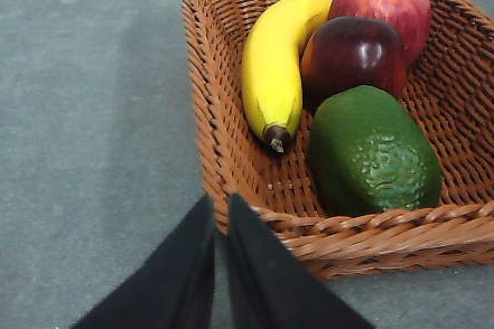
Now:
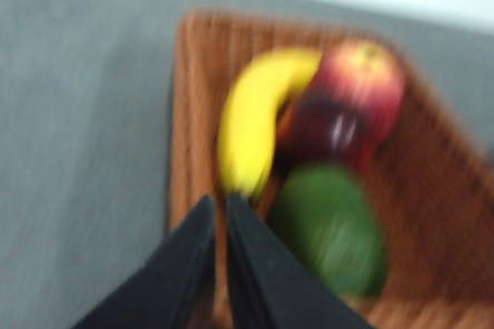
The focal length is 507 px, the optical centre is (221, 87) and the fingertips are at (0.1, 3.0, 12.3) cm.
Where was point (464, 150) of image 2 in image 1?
out of view
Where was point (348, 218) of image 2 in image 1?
[390, 132]
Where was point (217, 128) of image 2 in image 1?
[240, 75]
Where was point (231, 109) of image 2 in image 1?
[250, 55]
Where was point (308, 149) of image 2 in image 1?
[336, 78]
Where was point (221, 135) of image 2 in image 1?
[244, 83]
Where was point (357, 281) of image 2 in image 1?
[408, 192]
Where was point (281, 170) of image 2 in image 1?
[313, 103]
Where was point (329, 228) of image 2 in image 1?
[369, 145]
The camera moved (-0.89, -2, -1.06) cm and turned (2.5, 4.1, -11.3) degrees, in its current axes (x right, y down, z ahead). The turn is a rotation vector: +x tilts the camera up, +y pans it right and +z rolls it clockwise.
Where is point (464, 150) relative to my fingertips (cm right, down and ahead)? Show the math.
In image 1: out of view, so can't triangulate
Depth ≈ 32.6 cm
Right of the camera = (x - centre x) * depth / focal length = (464 - 221) * 32.6 / 507 = 15.6 cm
Down from the camera = (y - centre y) * depth / focal length = (150 - 87) * 32.6 / 507 = 4.1 cm
From the fingertips = (right, down, depth) - fingertips = (15.6, 4.1, 32.6) - (0.1, 3.0, 12.3) = (15.5, 1.1, 20.3) cm
Would closing now pinch that exact spot? no
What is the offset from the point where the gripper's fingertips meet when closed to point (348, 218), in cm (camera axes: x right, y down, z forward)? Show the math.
In image 1: (390, 132)
Lens distortion: small
Corrected for the turn = (390, 132) rotated by (-2.5, -4.1, 11.3) degrees = (338, 181)
Disparity in y = 181 - 218 = -37 px
Pixels from centre = 181 - 87 = 94 px
Depth = (focal length * move down - pixels from centre * move ahead) / disparity = (507 * (-2) - 94 * (-1.06)) / (-37) = (-1014 - (-99.64)) / (-37) = -914.36 / (-37) = 24.7 cm
Right of the camera = (x - centre x) * depth / focal length = (348 - 221) * 24.7 / 507 = 6.2 cm
Down from the camera = (y - centre y) * depth / focal length = (218 - 87) * 24.7 / 507 = 6.4 cm
From the fingertips = (right, down, depth) - fingertips = (6.2, 6.4, 24.7) - (0.1, 3.0, 12.3) = (6.1, 3.4, 12.4) cm
Would closing now pinch that exact spot? no
